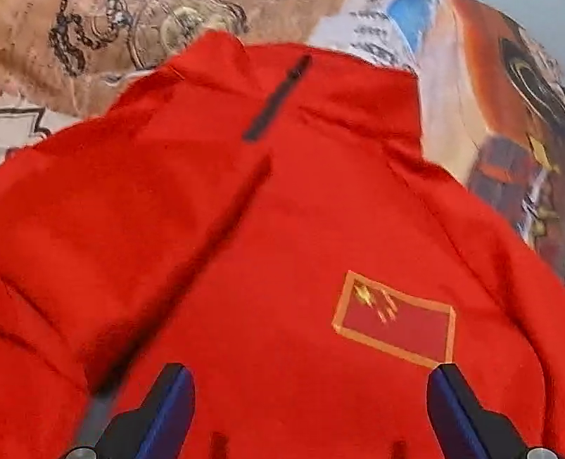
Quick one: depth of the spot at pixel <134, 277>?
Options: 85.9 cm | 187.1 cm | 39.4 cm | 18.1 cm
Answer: 18.1 cm
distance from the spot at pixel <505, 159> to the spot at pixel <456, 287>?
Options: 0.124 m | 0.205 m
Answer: 0.205 m
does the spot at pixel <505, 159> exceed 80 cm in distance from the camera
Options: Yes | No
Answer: No
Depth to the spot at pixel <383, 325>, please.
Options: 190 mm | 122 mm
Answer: 190 mm
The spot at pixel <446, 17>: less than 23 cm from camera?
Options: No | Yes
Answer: No
